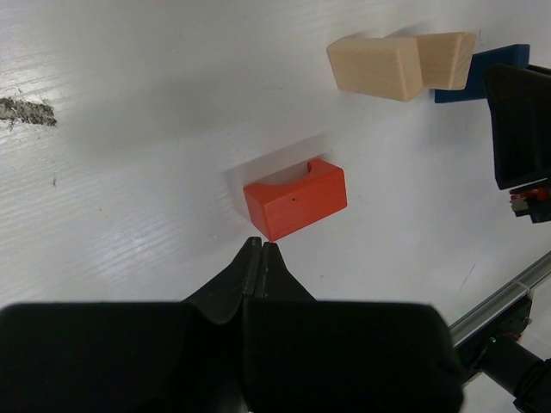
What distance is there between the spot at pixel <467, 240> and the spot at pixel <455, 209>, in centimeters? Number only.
5.8
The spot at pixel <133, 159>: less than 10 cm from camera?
No.
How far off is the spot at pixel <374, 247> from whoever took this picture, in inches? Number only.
12.0
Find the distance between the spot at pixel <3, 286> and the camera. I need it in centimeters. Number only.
17.6
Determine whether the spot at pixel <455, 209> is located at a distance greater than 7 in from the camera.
Yes.
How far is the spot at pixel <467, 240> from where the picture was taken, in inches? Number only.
14.8
